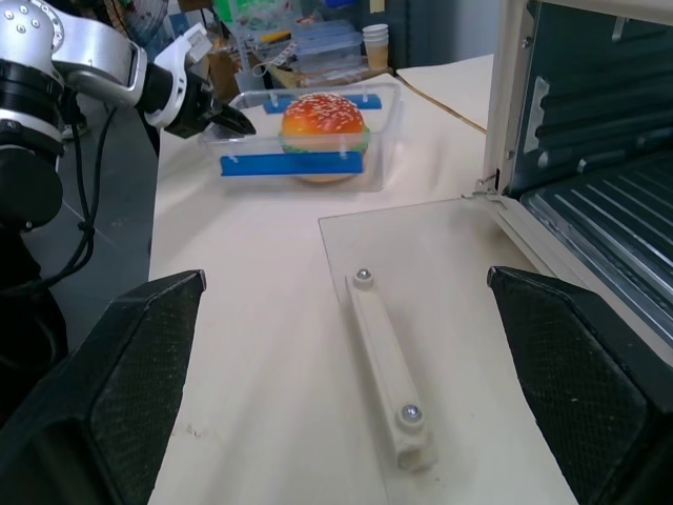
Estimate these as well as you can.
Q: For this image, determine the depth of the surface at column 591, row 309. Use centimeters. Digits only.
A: 7
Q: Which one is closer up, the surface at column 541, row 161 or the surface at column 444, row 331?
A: surface at column 444, row 331
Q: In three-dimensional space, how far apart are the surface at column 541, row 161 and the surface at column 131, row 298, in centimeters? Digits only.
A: 32
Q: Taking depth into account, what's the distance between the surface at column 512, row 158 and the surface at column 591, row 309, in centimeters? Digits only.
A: 27
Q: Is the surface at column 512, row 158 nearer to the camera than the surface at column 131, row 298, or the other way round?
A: surface at column 131, row 298
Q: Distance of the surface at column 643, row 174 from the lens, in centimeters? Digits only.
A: 31
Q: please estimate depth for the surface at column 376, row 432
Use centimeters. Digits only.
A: 22
